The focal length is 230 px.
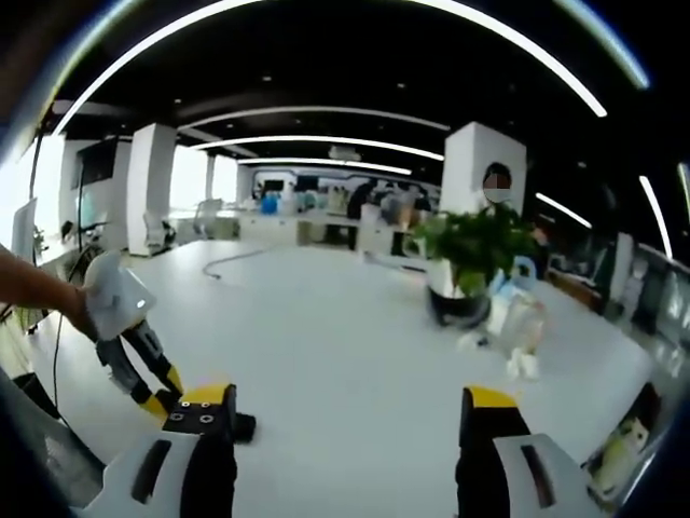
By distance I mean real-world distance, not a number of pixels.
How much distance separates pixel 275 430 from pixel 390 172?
5.745m

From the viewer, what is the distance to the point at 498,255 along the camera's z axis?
0.428 meters

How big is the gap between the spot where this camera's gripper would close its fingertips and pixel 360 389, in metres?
0.204

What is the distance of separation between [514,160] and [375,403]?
3.608 m

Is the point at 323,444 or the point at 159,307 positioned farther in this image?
the point at 159,307

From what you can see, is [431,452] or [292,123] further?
[292,123]

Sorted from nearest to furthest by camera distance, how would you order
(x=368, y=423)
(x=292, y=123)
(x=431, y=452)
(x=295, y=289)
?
(x=431, y=452)
(x=368, y=423)
(x=295, y=289)
(x=292, y=123)

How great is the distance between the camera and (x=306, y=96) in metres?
2.615

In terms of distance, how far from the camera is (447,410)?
262 mm

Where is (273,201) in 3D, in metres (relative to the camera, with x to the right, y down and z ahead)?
(-1.171, -1.244, 3.358)

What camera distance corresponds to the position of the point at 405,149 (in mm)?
4353

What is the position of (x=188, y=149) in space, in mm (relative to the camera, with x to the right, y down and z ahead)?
(-3754, -3075, 3768)

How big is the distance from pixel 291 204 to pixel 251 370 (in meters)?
3.391

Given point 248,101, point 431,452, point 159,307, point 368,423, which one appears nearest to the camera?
point 431,452

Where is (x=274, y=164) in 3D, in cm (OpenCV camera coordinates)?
(-183.0, -290.3, 504.5)

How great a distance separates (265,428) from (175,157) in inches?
209.73

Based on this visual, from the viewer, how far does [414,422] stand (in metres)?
0.246

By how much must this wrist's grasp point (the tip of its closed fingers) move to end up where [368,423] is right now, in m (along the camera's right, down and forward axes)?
(0.016, 0.126, 0.117)

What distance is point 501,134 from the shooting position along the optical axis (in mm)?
2159

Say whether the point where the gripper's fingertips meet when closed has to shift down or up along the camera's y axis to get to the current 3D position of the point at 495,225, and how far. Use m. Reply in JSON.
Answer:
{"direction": "up", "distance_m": 0.183}

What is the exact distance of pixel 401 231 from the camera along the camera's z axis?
284.1 cm

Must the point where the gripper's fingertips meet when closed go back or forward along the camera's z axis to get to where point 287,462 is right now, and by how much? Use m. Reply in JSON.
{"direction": "forward", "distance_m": 0.051}

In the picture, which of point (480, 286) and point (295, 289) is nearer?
point (480, 286)

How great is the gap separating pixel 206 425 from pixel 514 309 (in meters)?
0.504

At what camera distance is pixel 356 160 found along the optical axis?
5066 millimetres

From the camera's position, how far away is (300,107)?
294.2 centimetres

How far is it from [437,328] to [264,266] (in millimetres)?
623
